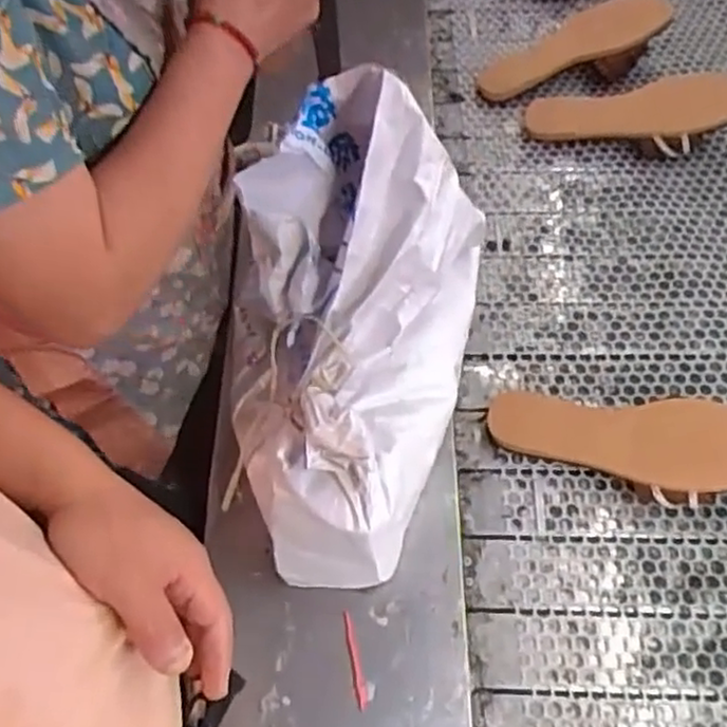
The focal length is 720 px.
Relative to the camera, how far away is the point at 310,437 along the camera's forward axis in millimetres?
583

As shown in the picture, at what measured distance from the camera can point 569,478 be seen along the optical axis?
709 millimetres

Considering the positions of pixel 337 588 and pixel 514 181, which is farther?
pixel 514 181

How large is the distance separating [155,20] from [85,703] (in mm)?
459

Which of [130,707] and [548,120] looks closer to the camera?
[130,707]

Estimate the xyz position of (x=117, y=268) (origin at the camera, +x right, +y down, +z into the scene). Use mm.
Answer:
(-163, -63, 476)

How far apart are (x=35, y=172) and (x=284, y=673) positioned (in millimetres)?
449

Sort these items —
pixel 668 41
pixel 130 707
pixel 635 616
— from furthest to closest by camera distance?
1. pixel 668 41
2. pixel 635 616
3. pixel 130 707

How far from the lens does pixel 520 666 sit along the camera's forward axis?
634 mm

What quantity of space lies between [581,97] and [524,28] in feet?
0.599

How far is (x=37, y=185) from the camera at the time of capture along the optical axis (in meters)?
0.396

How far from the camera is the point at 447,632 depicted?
63.4cm

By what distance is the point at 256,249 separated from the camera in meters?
0.626

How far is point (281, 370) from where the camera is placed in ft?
2.211

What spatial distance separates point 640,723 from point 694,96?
27.35 inches

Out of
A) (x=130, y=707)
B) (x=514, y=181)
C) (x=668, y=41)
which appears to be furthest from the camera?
(x=668, y=41)

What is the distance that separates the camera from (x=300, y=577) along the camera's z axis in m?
0.636

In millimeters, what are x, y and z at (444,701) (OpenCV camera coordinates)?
(67, 280, 606)

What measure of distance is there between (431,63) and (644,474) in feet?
2.178

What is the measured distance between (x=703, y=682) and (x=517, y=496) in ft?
0.708

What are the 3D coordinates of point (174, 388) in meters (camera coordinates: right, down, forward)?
(-0.210, 0.028, 0.804)

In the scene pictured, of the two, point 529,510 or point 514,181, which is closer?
point 529,510

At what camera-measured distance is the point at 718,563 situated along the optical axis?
669 mm
